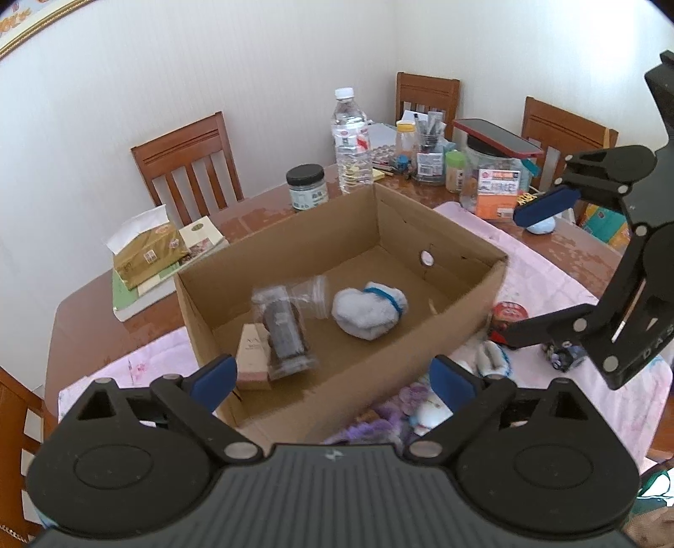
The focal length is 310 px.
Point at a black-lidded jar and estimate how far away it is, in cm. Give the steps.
Position in the image: (306, 188)
Opposite edges: (289, 190), (325, 182)
Span in the image = √((325 − 289)² + (190 − 182)²) = 37 px
Real span ≈ 6.8 cm
Depth = focal length × real span / span in the image = 310 × 6.8 / 37 = 57.0 cm
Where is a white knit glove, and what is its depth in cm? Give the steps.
Position in the image: (369, 310)
Opposite edges: (332, 300), (401, 319)
Span in the image = √((401 − 332)² + (319 − 300)²) = 72 px
Real span ≈ 8.0 cm
Depth = focal length × real span / span in the image = 310 × 8.0 / 72 = 34.4 cm
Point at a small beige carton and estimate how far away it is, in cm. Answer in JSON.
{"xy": [253, 358], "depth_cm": 32.8}
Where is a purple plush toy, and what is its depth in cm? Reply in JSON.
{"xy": [381, 422], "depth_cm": 23.9}
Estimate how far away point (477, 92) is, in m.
1.03
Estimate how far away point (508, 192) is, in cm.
44.7
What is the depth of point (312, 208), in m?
0.38
